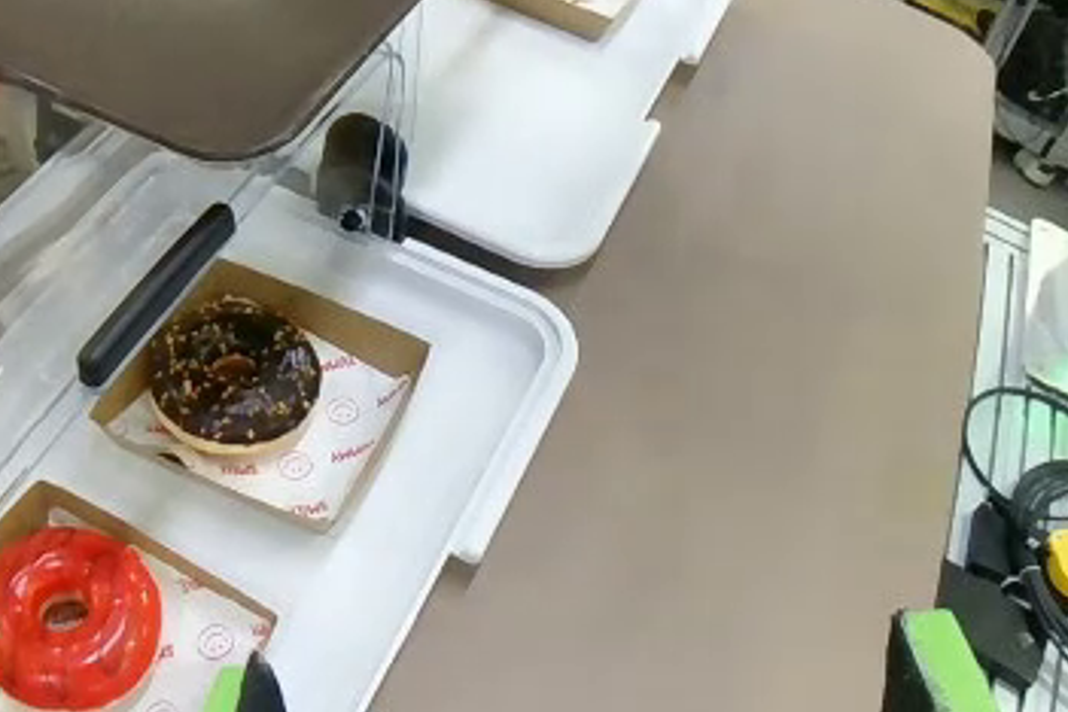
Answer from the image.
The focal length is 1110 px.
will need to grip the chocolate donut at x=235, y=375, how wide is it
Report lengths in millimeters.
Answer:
about 92mm
